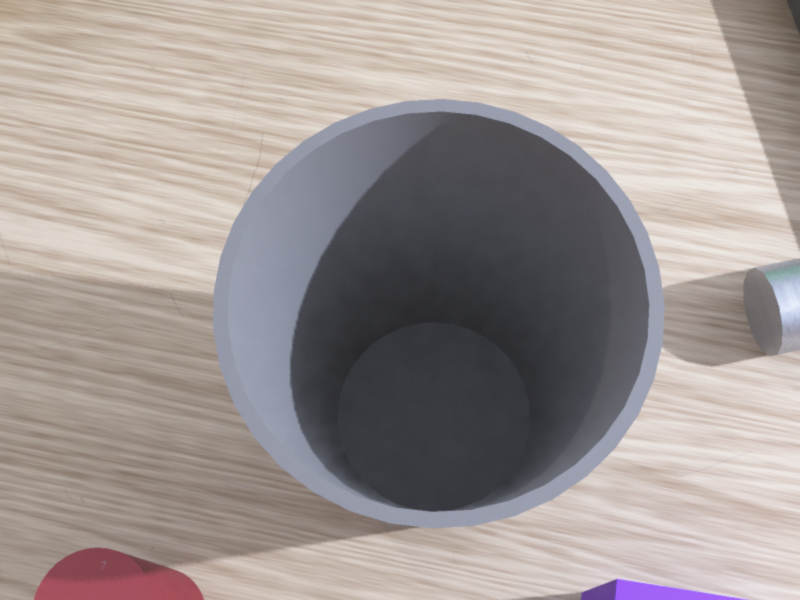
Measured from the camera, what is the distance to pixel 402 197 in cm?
25.2

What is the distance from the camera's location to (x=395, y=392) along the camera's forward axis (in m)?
0.313

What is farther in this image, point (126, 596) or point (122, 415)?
point (122, 415)

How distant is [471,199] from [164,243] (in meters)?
0.124

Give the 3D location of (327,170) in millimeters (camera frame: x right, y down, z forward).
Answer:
(-16, -28, 229)

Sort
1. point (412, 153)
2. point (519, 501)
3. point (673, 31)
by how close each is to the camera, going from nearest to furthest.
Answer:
point (519, 501) → point (412, 153) → point (673, 31)

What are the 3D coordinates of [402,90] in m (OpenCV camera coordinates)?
(0.001, -0.070, 0.350)

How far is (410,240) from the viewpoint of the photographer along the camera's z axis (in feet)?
0.894

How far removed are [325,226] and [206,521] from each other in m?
0.109

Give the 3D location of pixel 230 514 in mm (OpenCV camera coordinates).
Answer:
(-50, 63, 307)

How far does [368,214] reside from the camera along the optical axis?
0.834 feet

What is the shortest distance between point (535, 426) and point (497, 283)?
0.045 meters

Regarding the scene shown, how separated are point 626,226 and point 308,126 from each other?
0.523 feet

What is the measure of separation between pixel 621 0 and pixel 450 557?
19.6cm

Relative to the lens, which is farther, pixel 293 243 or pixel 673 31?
pixel 673 31

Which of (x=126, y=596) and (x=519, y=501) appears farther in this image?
(x=126, y=596)

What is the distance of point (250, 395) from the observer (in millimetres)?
207

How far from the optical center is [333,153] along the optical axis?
22.6 centimetres

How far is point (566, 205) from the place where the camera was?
23.3cm

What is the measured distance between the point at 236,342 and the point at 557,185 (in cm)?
7.8

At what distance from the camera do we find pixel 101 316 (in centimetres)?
32.8

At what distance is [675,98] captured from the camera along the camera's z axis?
0.347m

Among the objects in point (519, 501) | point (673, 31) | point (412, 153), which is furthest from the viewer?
point (673, 31)
